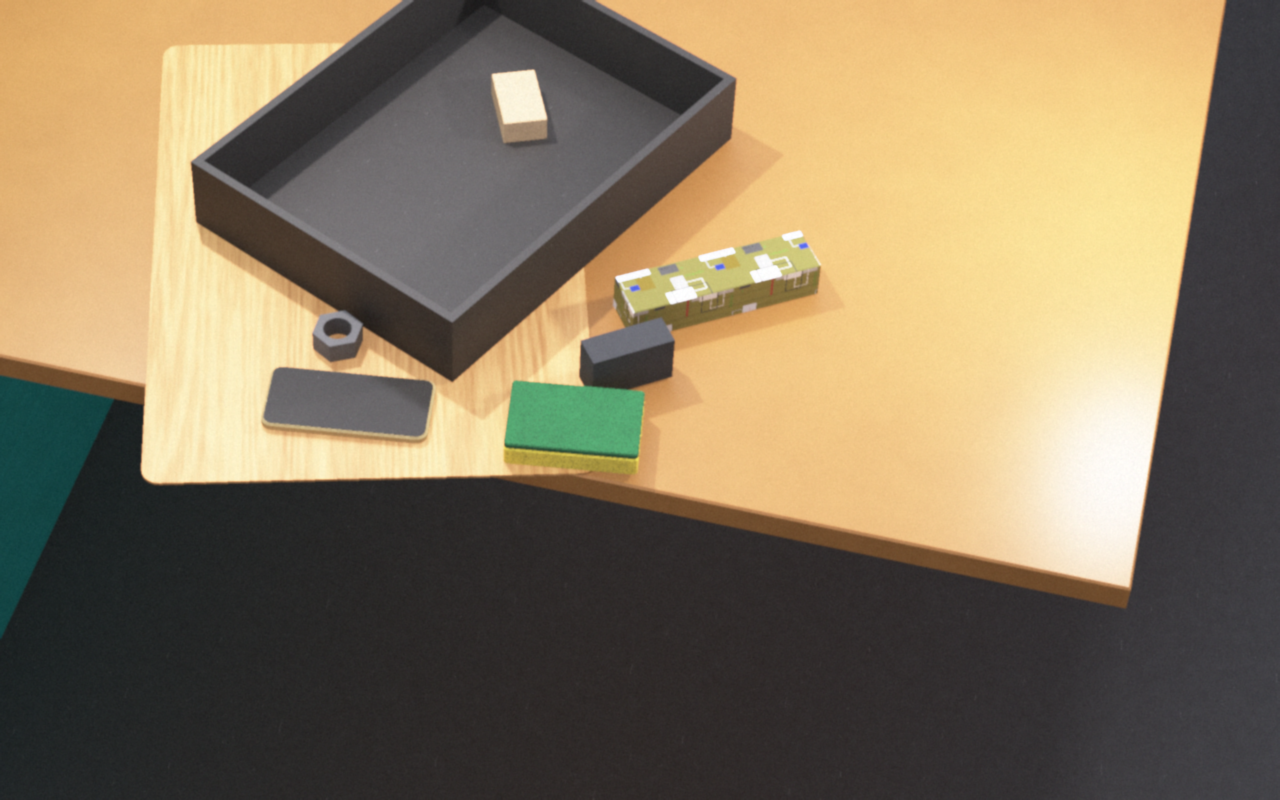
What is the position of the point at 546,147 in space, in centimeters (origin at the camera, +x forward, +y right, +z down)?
(284.4, -8.6, -23.2)

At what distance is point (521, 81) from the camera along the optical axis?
2.87 m

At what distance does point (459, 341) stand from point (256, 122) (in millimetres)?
301

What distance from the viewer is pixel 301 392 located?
262.2cm

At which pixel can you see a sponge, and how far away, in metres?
[574, 427], 2.585 metres

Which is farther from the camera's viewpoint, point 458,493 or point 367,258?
point 458,493

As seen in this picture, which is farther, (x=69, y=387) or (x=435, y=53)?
(x=435, y=53)

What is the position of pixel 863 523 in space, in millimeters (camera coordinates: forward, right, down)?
(2567, 186, 103)

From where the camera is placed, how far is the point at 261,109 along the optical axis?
9.043 feet

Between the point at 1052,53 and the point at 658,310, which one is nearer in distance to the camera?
the point at 658,310

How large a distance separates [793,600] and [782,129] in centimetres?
73.0

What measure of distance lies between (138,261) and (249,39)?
1.007 ft

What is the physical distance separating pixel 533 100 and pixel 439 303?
9.88 inches

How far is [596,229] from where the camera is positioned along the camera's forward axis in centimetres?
273.0

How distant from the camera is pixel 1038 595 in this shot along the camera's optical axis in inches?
136.05

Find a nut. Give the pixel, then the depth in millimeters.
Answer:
[334, 327], 2673 millimeters

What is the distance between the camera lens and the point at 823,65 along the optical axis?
2944 mm

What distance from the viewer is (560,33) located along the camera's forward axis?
2.92 meters

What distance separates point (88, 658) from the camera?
3340 millimetres
